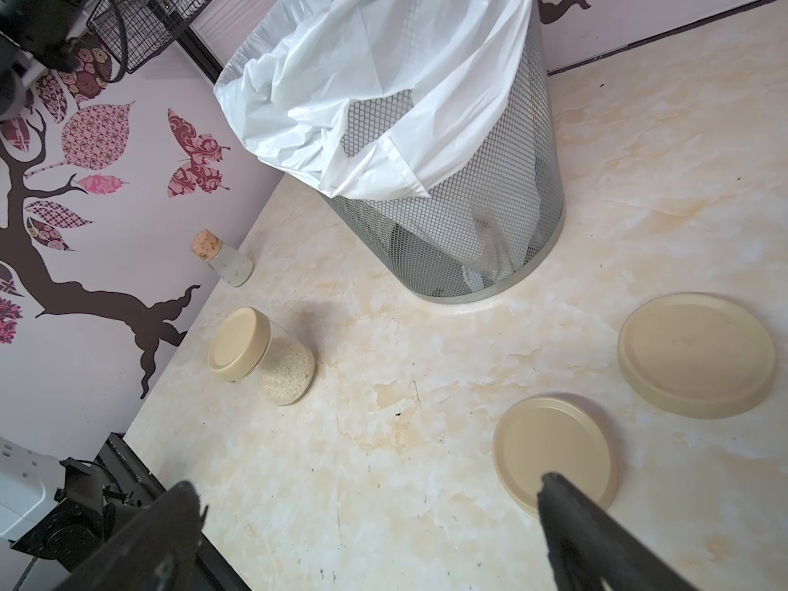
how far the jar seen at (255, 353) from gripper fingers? roughly 32.3 centimetres
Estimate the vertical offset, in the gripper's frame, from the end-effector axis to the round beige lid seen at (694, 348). You'd move 5.2 centimetres down.
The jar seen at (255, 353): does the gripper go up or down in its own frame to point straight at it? The gripper should go down.
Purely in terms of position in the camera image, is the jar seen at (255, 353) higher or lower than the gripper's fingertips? In the camera image, the jar seen at (255, 353) appears higher than the gripper's fingertips.
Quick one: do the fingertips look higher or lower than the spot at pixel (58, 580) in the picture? The fingertips are higher in the picture.
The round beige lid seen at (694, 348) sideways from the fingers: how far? Looks like 23.0 centimetres right.
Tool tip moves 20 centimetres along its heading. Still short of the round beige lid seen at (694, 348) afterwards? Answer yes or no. no
